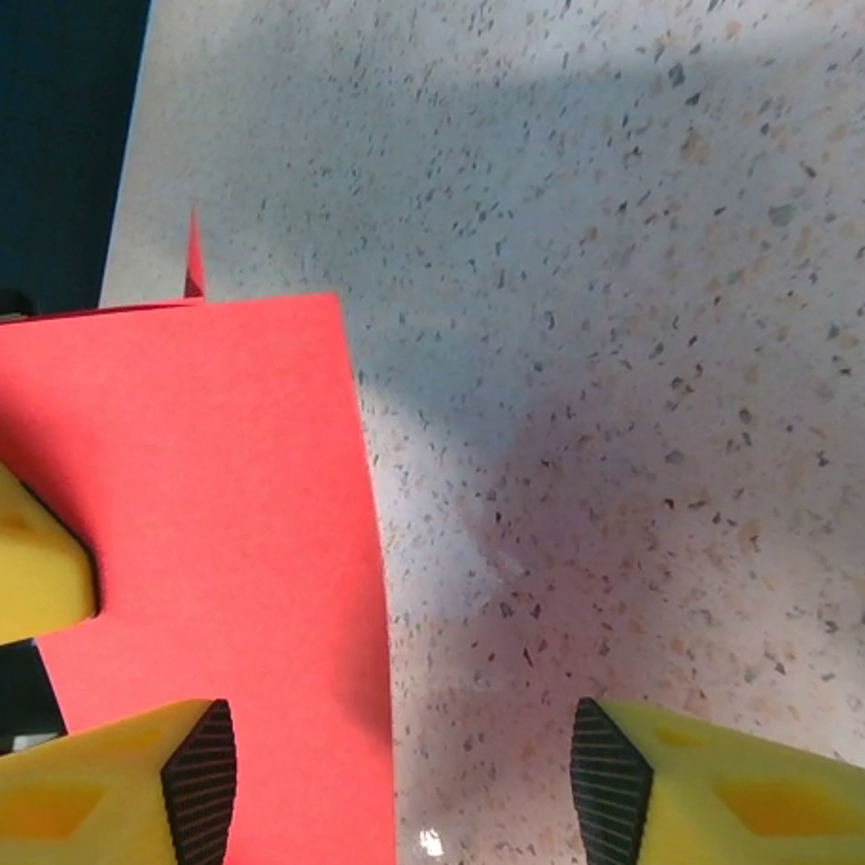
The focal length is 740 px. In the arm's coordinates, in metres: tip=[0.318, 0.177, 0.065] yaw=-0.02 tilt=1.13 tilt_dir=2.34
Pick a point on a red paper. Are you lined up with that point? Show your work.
Red paper: pixel (186, 434)
Going straight down, the gripper lands at: (692, 707)
Offset right in the image ≈ -0.028 m
Offset up in the image ≈ 0.042 m
Image right, in the arm's axes = (cos(yaw), sin(yaw)) = (cos(-0.02), sin(-0.02)) = (1.000, -0.020)
Image up, in the arm's axes = (-sin(yaw), cos(yaw)) = (0.020, 1.000)
Move = offset right · image right + offset up · image up = -0.028 · (1.000, -0.020) + 0.042 · (0.020, 1.000) = (-0.027, 0.043) m
Goal = tip + move = (0.318, 0.177) + (-0.027, 0.043) = (0.291, 0.220) m
Length of the move = √((-0.027)² + 0.043²) = 0.051 m
Lined up (within 0.02 m)? 0.051 ≥ 0.02, so no
